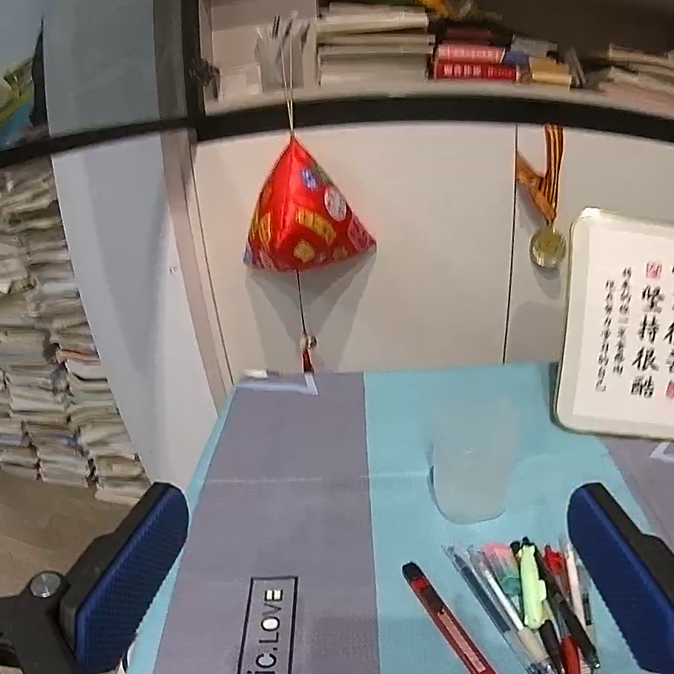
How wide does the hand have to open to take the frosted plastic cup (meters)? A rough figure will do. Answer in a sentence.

The real-world width of the frosted plastic cup is close to 0.07 m.

